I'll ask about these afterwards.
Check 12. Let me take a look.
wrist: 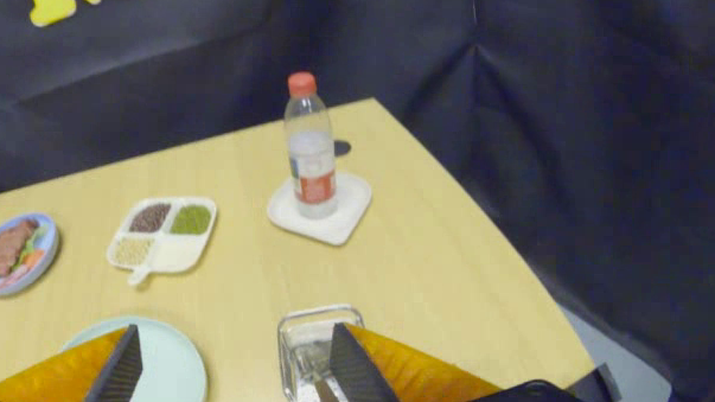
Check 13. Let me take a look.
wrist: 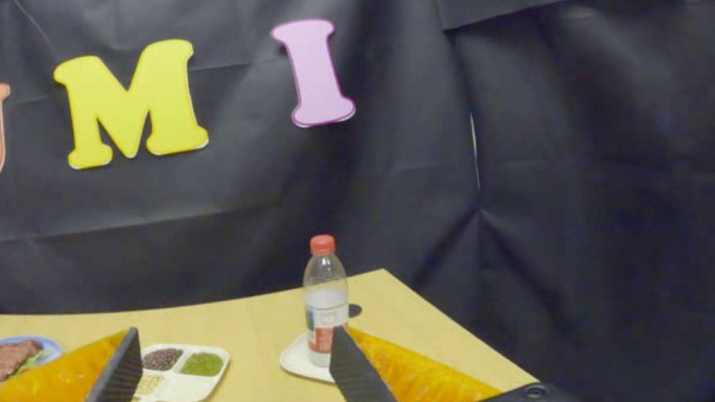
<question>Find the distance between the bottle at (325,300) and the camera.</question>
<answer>I'd estimate 494 millimetres.</answer>
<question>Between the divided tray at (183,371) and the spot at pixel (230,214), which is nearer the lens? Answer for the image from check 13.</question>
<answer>The divided tray at (183,371) is in front.</answer>
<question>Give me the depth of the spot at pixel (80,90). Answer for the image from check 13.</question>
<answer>701 millimetres.</answer>
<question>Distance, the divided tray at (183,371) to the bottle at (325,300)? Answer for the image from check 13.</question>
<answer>roughly 251 millimetres</answer>
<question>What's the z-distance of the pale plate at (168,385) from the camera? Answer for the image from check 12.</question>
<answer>Somewhere near 328 millimetres.</answer>
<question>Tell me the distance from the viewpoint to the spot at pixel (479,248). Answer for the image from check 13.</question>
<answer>I'd say 1121 millimetres.</answer>
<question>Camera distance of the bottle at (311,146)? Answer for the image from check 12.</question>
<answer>About 469 millimetres.</answer>
